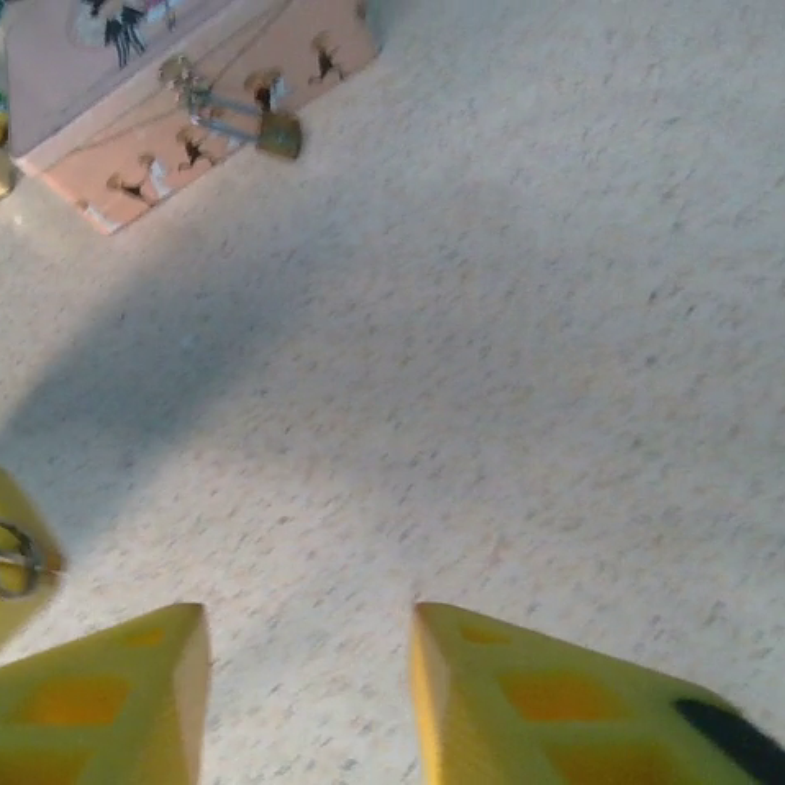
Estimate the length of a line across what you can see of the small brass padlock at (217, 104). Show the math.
Physical size ≈ 9.6 cm
Edges: (159, 74), (300, 148)
Size in the image = √((300 - 159)² + (148 - 74)²) = 159 px
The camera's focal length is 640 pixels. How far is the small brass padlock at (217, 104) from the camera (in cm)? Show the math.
Depth = focal length · physical size / size in the image = 640 · 9.6 / 159 = 38.6 cm
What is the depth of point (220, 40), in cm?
38.1
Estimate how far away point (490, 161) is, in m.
0.35
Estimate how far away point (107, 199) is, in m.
0.45
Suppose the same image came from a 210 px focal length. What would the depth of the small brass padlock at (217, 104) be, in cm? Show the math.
Depth = focal length · physical size / size in the image = 210 · 9.6 / 159 = 12.7 cm
